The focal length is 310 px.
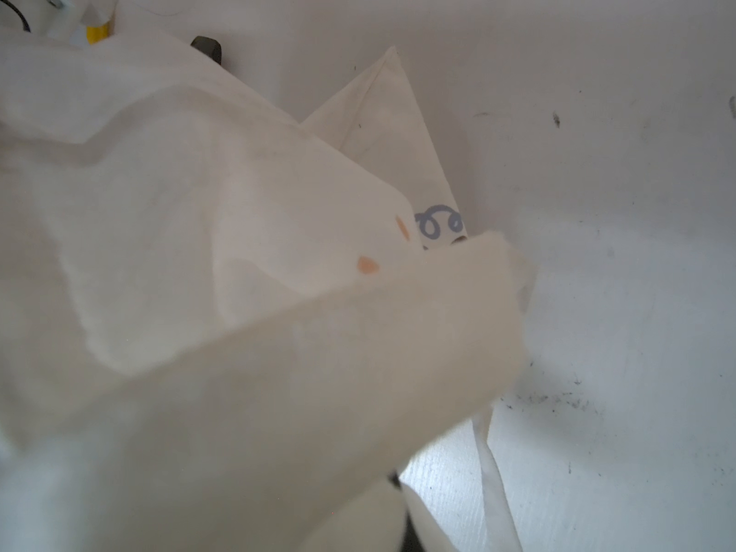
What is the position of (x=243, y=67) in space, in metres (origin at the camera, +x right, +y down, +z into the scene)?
(-0.117, -0.182, 0.282)

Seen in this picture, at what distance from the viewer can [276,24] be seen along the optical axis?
0.276 metres

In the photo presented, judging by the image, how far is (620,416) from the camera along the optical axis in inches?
8.45

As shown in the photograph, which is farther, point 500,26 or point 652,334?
point 500,26

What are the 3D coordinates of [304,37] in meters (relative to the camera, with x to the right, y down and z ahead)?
(-0.057, -0.198, 0.269)

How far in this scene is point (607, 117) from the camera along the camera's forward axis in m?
0.219

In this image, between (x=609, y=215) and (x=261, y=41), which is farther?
(x=261, y=41)

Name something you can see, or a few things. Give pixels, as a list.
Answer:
- pouch [194,239]

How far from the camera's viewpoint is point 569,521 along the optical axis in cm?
22.1

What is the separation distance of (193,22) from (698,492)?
0.533 m

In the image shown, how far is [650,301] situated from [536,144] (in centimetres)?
12.3

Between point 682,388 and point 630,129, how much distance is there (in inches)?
6.34

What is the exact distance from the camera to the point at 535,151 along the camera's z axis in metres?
0.228

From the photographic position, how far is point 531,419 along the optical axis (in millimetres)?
226

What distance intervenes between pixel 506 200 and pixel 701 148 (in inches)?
4.65

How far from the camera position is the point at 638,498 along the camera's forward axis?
212 millimetres

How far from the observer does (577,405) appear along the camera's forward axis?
22.0cm
